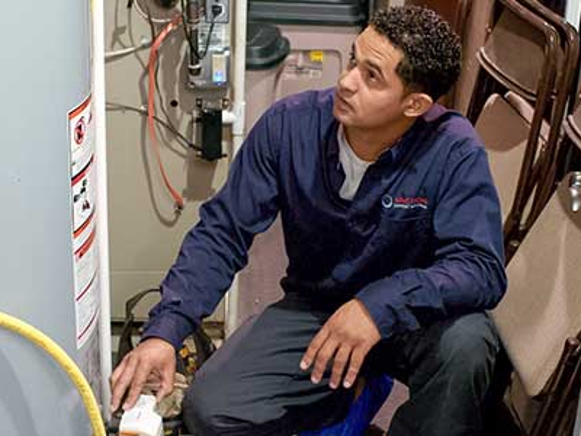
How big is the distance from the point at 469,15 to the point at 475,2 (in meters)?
0.05

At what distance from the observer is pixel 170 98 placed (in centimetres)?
242

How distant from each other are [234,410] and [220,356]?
16 cm

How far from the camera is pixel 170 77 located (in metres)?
2.40

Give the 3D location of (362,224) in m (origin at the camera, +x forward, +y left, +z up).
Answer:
(1.87, -0.15, -0.01)

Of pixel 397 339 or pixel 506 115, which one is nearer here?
pixel 397 339

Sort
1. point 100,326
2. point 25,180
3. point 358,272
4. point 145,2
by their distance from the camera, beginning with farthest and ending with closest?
point 145,2 > point 358,272 > point 100,326 > point 25,180

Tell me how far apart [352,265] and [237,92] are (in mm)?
680

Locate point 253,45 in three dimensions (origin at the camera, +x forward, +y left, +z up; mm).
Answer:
(3345, 135, 629)

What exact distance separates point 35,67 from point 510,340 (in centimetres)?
122

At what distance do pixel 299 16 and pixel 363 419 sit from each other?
2265mm

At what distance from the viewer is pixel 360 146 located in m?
1.87

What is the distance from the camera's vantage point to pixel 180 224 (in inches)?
102

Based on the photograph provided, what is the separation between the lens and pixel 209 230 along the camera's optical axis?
1798mm

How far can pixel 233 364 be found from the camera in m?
1.89

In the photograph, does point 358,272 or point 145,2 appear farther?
point 145,2

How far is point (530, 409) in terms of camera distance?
2.02 meters

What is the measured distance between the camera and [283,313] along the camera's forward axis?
1.97m

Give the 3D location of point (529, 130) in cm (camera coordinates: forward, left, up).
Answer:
(237, -61, 22)

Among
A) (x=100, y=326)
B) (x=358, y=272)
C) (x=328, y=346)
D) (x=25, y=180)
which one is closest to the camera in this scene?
(x=25, y=180)

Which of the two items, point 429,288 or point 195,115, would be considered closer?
point 429,288

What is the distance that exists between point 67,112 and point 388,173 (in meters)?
0.85

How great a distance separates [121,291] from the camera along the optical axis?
103 inches
